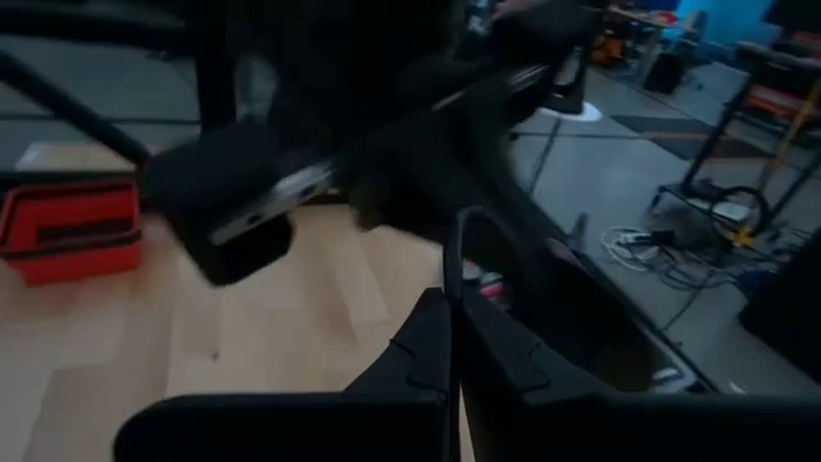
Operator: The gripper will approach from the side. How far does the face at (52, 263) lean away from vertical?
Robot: 6 deg
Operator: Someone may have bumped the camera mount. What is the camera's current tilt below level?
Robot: 36 deg
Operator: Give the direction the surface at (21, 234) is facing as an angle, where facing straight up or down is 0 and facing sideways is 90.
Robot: 72 deg
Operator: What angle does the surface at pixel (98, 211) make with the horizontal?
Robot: 42 deg
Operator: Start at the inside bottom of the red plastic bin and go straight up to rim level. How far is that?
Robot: 4.0 cm
